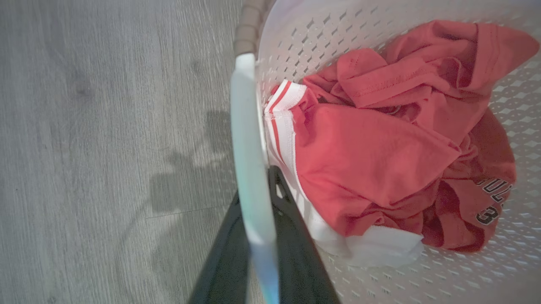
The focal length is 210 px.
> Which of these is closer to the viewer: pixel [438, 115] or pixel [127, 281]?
pixel [438, 115]
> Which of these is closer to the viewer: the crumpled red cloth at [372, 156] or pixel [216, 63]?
crumpled red cloth at [372, 156]
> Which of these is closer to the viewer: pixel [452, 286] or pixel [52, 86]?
pixel [452, 286]
